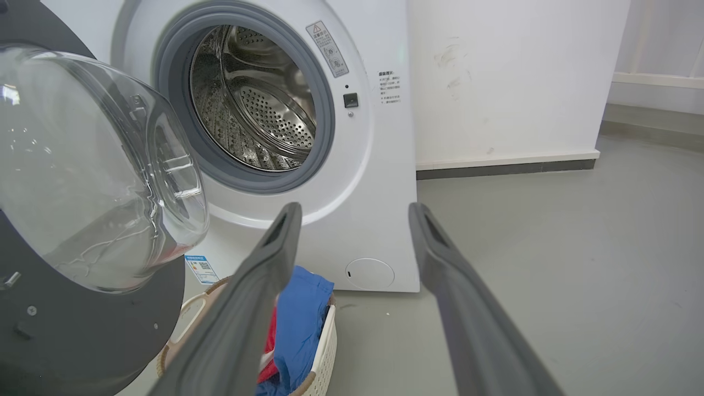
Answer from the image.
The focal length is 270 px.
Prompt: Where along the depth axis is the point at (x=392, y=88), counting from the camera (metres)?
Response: Around 0.402 metres.

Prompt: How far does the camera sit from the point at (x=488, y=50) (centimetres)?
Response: Around 85.2 centimetres.

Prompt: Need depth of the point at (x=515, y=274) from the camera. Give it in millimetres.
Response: Around 677 millimetres.

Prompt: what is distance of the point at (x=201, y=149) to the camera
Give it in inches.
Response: Around 22.2 inches.

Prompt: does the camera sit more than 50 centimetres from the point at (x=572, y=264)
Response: Yes.

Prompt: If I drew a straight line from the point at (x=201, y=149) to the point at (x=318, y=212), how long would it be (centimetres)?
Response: Around 27.6 centimetres.

